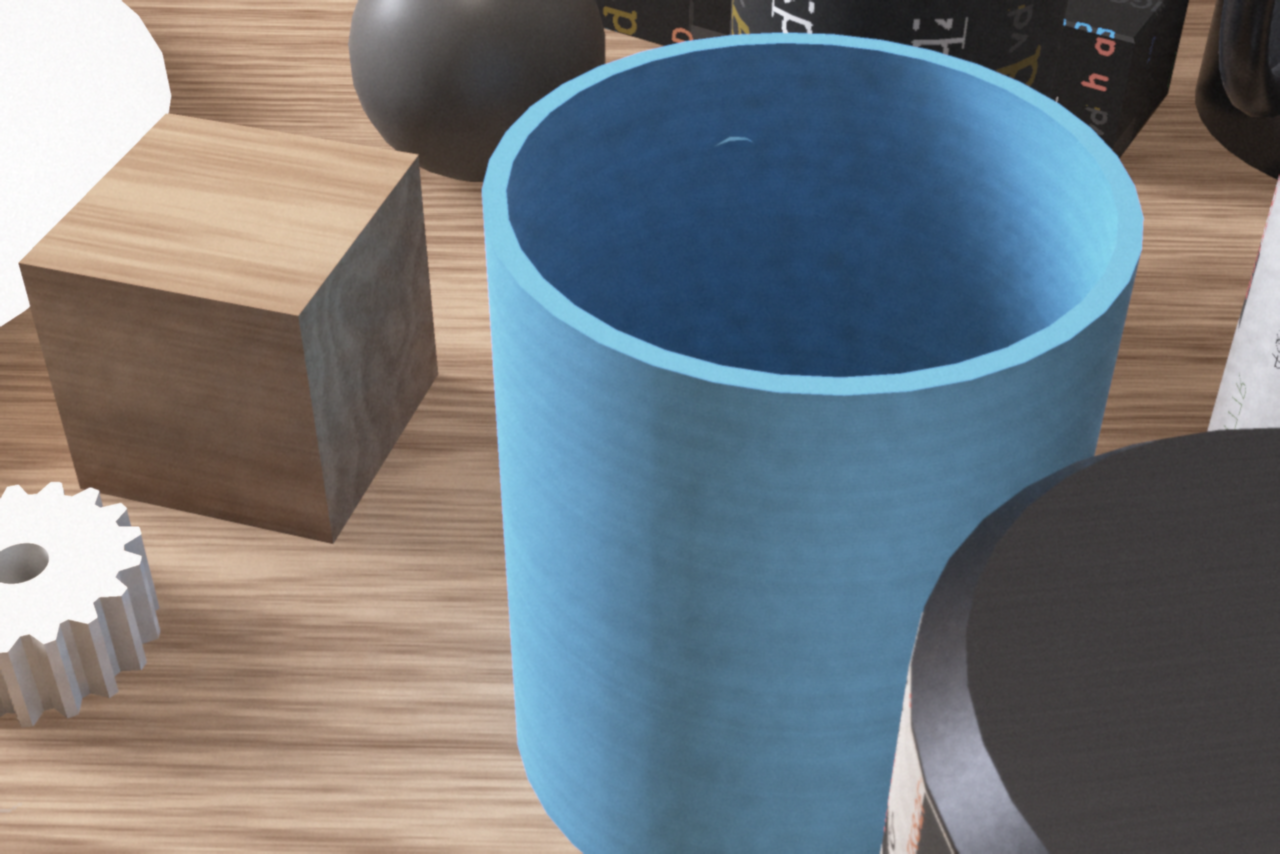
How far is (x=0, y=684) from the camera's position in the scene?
274mm

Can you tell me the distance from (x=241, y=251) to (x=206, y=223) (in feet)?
0.036

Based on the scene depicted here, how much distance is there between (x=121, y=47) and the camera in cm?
41.6

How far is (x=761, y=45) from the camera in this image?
0.804ft

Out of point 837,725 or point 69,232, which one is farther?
point 69,232

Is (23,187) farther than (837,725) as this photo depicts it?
Yes

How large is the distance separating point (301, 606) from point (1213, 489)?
0.588 ft

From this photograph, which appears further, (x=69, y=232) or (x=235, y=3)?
(x=235, y=3)

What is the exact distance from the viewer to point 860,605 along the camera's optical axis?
207 millimetres

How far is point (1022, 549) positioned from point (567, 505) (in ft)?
0.249

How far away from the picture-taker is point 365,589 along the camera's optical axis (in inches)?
11.81

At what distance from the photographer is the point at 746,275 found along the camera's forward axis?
0.271 m

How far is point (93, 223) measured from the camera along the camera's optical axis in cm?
29.5

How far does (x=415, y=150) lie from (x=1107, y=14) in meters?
0.156

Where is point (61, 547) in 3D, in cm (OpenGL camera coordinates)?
(-9.4, -2.0, -28.3)

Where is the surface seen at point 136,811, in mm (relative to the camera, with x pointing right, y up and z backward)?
(-76, -58, -264)

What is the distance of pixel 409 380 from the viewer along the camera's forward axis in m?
0.330

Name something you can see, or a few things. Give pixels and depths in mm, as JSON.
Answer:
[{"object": "block", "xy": [238, 322], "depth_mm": 281}]
